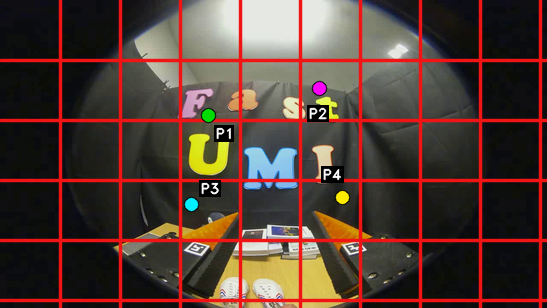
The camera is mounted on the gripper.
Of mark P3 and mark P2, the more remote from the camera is mark P2.
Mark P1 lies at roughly 92.7 centimeters from the camera.
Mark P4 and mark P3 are 106.7 centimeters apart.
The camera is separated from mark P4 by 89.1 centimeters.
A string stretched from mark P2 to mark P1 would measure 98.7 centimeters.
